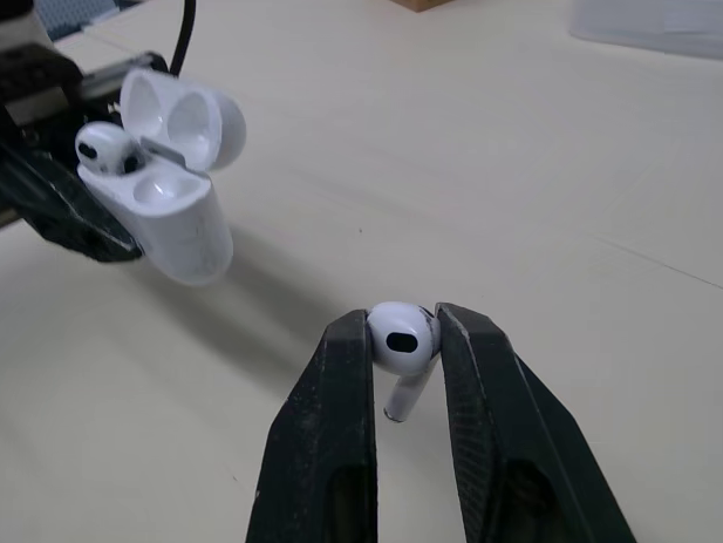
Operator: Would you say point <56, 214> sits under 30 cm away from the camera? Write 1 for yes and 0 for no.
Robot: 1
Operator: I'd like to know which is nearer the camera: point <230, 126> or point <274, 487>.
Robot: The nearer one is point <274, 487>.
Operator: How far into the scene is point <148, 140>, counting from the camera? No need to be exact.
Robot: I'd say 14 cm.
